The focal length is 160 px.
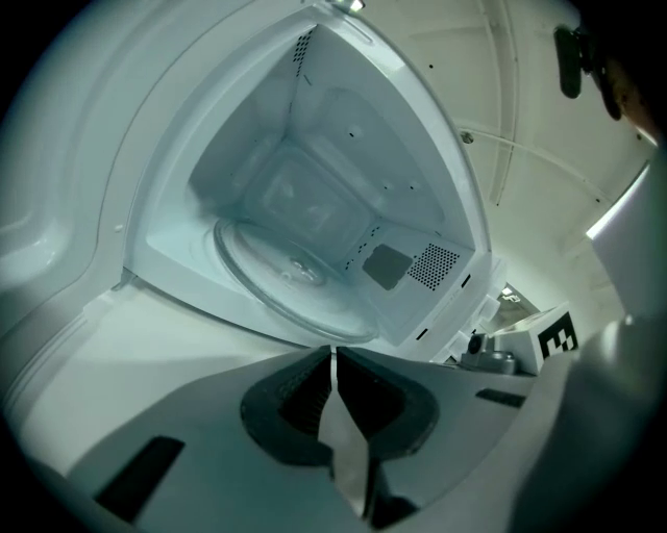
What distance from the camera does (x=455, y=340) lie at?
0.191m

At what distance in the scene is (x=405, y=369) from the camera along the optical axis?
67 mm

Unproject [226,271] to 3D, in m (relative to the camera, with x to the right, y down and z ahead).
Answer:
(-0.075, 0.002, 0.097)

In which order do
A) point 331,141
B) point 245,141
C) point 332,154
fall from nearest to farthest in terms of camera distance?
point 245,141
point 331,141
point 332,154

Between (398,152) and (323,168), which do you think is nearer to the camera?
(398,152)

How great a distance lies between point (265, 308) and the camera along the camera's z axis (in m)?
0.103

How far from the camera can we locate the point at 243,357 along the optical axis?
0.105 metres

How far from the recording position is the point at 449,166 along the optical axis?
0.100 meters

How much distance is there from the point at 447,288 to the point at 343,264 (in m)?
0.236

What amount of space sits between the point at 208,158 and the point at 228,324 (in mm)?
148

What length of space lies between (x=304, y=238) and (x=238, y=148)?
223 mm

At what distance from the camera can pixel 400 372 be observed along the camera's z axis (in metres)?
0.064

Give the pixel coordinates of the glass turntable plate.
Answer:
[294,272]

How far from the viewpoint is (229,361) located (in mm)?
94

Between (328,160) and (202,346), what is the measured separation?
328 mm

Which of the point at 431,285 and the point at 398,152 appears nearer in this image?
the point at 398,152

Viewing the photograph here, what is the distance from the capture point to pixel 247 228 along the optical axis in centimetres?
22.2

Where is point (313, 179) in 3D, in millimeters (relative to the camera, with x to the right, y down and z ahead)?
(-44, -184, 300)
